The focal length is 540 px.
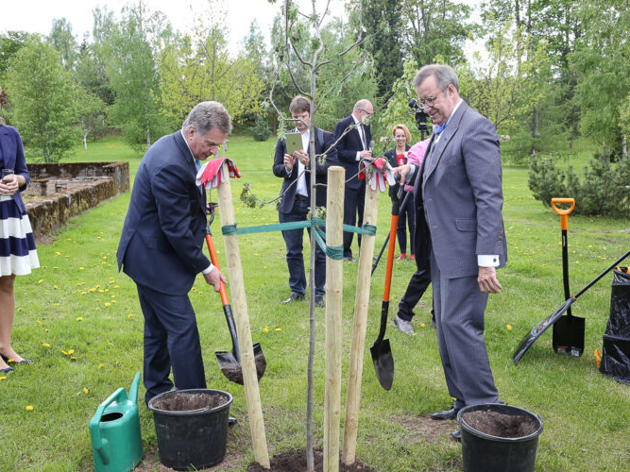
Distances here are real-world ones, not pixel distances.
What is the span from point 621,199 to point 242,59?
24.2 meters

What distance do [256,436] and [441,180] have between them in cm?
182

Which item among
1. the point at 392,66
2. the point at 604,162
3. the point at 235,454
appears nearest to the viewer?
the point at 235,454

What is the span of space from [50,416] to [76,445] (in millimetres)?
482

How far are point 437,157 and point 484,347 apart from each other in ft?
3.99

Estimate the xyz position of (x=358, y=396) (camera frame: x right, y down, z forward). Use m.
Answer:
(0.23, 0.85, 2.86)

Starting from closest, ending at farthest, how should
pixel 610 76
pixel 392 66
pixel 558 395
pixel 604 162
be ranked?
pixel 558 395, pixel 604 162, pixel 610 76, pixel 392 66

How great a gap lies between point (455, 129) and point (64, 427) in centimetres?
310

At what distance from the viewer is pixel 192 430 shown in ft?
9.59

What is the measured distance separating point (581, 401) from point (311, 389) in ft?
7.28

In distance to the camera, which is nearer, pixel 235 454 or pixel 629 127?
pixel 235 454

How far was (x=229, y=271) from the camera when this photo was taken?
271cm

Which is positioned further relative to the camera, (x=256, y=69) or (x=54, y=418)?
(x=256, y=69)

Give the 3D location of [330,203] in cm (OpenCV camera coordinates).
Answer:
(7, -14, 236)

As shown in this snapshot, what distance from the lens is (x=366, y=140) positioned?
7.64 metres

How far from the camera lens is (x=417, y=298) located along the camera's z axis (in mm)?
5241

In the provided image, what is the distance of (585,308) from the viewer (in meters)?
5.96

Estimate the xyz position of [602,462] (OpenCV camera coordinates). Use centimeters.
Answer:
(167, 132, 310)

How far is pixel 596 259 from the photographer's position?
8597 millimetres

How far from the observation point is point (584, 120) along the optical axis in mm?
27667

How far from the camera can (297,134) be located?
373 centimetres

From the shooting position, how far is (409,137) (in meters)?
8.05

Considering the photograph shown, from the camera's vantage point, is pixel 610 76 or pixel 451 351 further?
pixel 610 76
